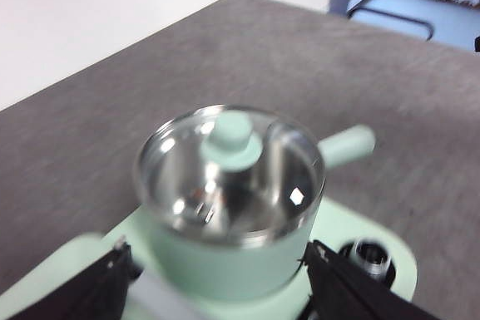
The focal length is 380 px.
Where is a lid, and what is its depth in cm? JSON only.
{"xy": [200, 191], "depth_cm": 33.3}
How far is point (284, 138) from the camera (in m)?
0.344
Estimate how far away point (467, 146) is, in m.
0.550
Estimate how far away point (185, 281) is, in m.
0.319
